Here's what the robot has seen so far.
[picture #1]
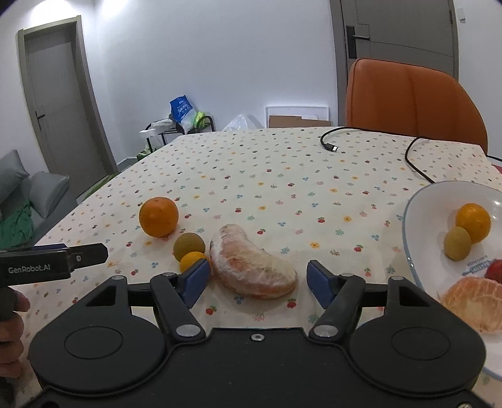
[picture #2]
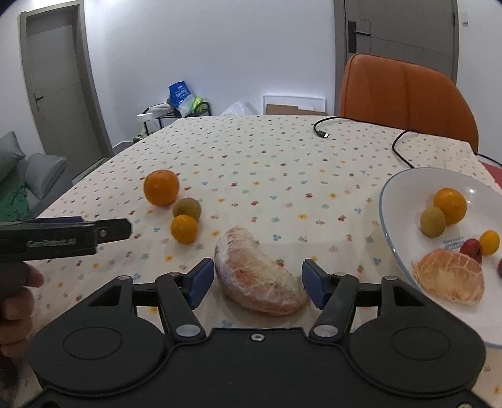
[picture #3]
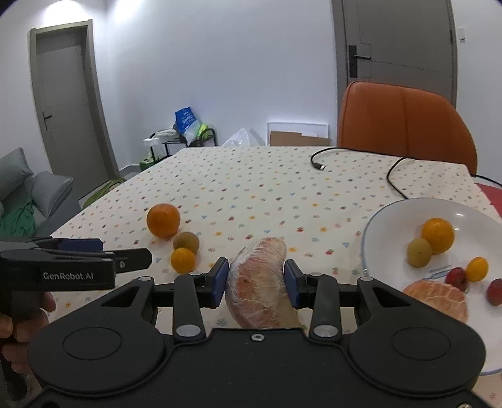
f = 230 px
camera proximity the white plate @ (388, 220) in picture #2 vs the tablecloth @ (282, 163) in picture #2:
the white plate
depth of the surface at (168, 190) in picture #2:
0.235 meters
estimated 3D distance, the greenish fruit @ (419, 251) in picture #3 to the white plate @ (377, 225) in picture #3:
0.048 meters
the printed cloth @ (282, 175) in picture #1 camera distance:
0.297 meters
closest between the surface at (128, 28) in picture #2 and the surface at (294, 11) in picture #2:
the surface at (294, 11) in picture #2
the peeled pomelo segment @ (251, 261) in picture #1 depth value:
0.163 meters
